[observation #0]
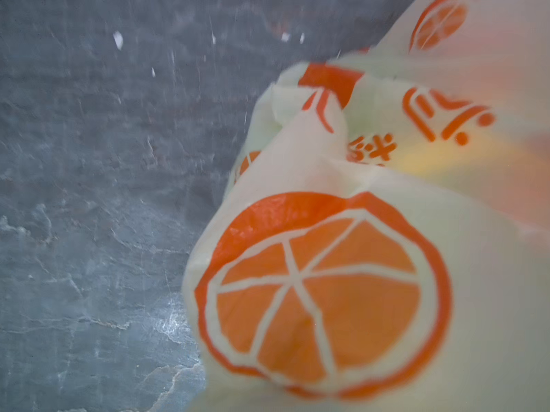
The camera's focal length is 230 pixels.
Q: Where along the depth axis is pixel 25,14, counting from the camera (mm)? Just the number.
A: 186
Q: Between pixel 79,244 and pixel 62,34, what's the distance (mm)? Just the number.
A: 151
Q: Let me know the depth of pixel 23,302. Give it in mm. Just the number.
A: 182
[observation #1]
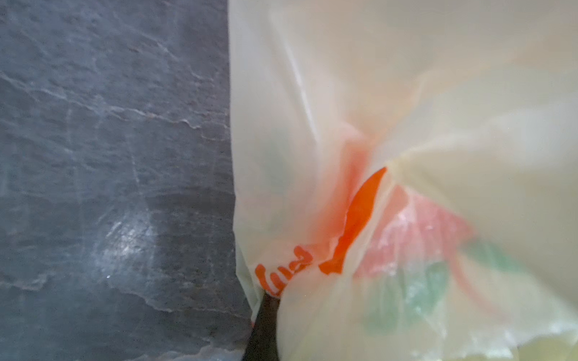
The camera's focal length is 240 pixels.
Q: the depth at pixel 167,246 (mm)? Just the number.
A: 85
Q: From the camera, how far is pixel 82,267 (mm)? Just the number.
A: 78
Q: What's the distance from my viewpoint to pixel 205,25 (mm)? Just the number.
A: 75
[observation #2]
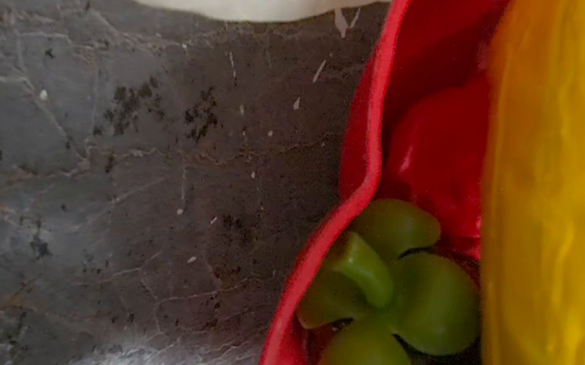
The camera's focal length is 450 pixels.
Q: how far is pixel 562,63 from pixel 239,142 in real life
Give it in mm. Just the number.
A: 75
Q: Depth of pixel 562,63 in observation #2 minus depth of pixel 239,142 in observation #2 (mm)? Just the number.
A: -46
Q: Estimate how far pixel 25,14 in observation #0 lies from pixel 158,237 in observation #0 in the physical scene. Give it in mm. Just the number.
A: 188
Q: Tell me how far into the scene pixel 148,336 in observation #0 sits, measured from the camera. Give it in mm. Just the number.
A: 185
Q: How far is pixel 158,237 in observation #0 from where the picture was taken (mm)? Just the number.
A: 186
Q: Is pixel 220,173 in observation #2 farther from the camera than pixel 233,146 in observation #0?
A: No.
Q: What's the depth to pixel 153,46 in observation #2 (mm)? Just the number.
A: 108
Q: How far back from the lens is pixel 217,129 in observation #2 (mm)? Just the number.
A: 122
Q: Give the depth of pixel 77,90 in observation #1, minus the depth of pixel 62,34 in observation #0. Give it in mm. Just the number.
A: -118
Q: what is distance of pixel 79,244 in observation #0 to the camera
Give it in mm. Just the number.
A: 184
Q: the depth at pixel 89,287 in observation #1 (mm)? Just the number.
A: 80
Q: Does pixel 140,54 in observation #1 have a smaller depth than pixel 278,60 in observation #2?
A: Yes.
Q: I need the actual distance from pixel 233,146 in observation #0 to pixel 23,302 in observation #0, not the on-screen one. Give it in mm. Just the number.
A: 183
